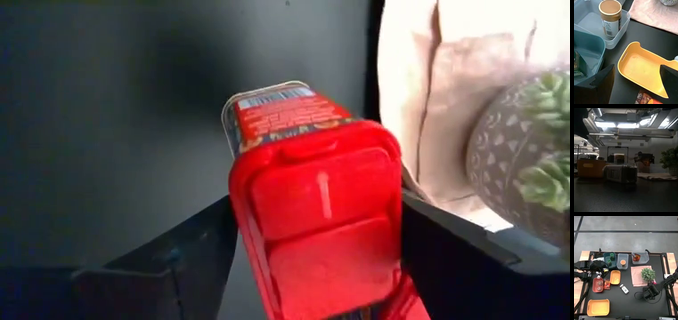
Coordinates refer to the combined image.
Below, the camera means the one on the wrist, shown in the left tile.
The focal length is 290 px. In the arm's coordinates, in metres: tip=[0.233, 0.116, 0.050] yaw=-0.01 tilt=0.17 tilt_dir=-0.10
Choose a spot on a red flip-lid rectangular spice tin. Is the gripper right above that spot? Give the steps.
Red flip-lid rectangular spice tin: pixel (306, 192)
Spot straight below the gripper: (314, 209)
Gap right in the image ≈ -0.009 m
Gap up in the image ≈ 0.022 m
Image right, in the arm's axes = (cos(yaw), sin(yaw)) = (cos(-0.01), sin(-0.01)) = (1.000, -0.010)
Image up, in the arm's axes = (-sin(yaw), cos(yaw)) = (0.010, 1.000)
Move = gap right · image right + gap up · image up = -0.009 · (1.000, -0.010) + 0.022 · (0.010, 1.000) = (-0.009, 0.022) m
Target = tip + move = (0.233, 0.116) + (-0.009, 0.022) = (0.224, 0.138) m
Length of the move = √((-0.009)² + 0.022²) = 0.024 m
Lined up (within 0.02 m)? 0.024 ≥ 0.02, so no
